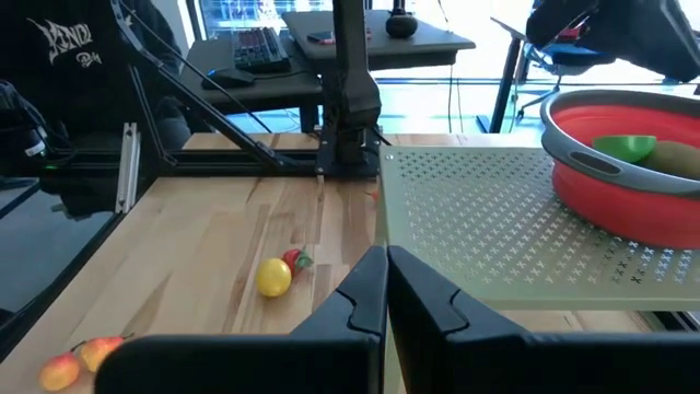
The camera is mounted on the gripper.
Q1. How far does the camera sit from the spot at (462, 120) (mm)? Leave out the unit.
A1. 2883

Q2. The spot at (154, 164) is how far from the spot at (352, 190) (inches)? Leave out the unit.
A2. 14

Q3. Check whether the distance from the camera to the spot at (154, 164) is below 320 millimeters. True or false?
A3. False.

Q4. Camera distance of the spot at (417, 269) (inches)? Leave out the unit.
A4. 3

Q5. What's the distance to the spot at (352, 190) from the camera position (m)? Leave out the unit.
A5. 0.62

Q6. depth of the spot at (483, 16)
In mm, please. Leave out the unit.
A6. 3131

